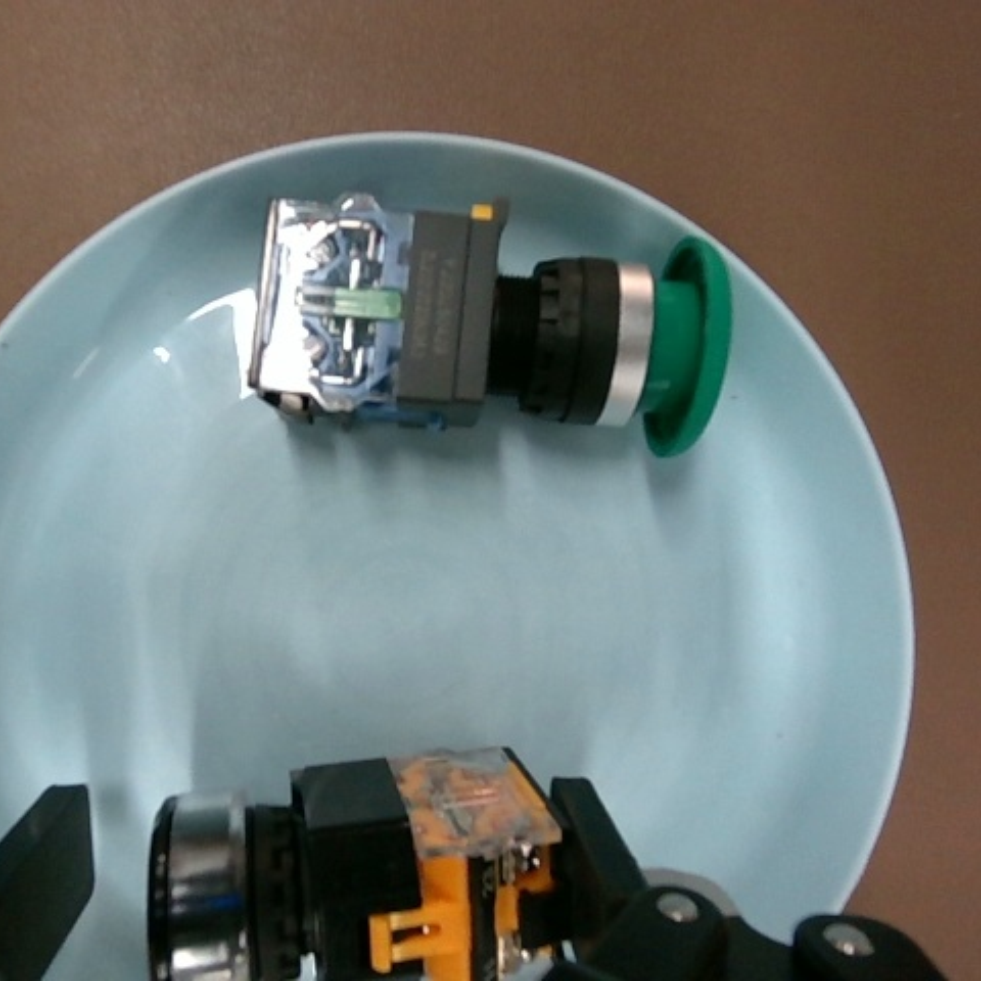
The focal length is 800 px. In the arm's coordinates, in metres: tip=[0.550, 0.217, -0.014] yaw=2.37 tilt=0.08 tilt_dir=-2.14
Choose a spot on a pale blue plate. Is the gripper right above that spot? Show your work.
Pale blue plate: at (21, 534)
Where the gripper would land: (324, 798)
Gap right in the image ≈ -0.059 m
Gap up in the image ≈ 0.057 m
Image right, in the arm's axes = (cos(yaw), sin(yaw)) = (cos(2.37), sin(2.37)) = (-0.717, 0.697)
Image up, in the arm's axes = (-sin(yaw), cos(yaw)) = (-0.697, -0.717)
Move = gap right × image right + gap up × image up = -0.059 × (-0.717, 0.697) + 0.057 × (-0.697, -0.717) = (0.003, -0.082) m
New position = tip + move = (0.550, 0.217) + (0.003, -0.082) = (0.553, 0.135) m
Length of the move = √(0.003² + (-0.082)²) = 0.082 m
Lined up (within 0.02 m)? 0.082 ≥ 0.02, so no
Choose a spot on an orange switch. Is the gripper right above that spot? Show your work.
Orange switch: at (422, 859)
Where the gripper would land: (324, 798)
Gap right in the image ≈ 0.019 m
Gap up in the image ≈ 0.008 m, ignoring height (the point only appears below the landing spot because of the viewpoint)
Image right, in the arm's axes = (cos(yaw), sin(yaw)) = (cos(2.37), sin(2.37)) = (-0.717, 0.697)
Image up, in the arm's axes = (-sin(yaw), cos(yaw)) = (-0.697, -0.717)
Move = gap right × image right + gap up × image up = 0.019 × (-0.717, 0.697) + 0.008 × (-0.697, -0.717) = (-0.019, 0.008) m
New position = tip + move = (0.550, 0.217) + (-0.019, 0.008) = (0.531, 0.225) m
Length of the move = √((-0.019)² + 0.008²) = 0.021 m
Lined up (within 0.02 m)? 0.021 ≥ 0.02, so no
